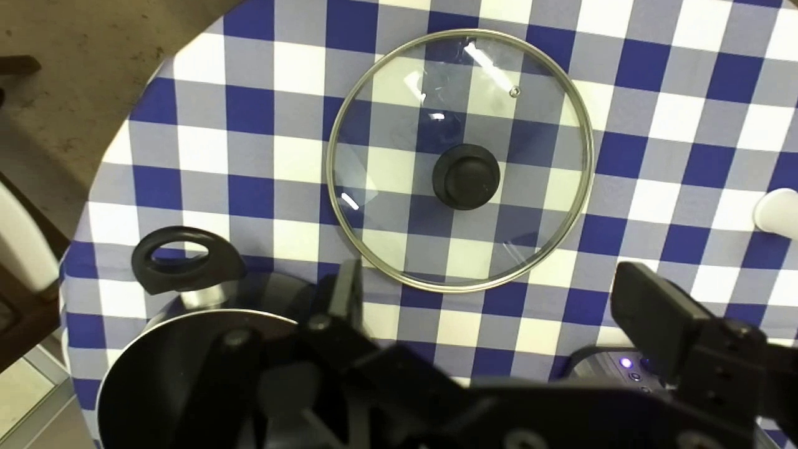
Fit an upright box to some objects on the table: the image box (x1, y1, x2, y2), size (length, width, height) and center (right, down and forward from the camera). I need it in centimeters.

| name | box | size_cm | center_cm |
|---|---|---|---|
| glass pot lid | [326, 29, 594, 292] | [24.7, 24.4, 5.5] | [5.8, -4.2, 41.5] |

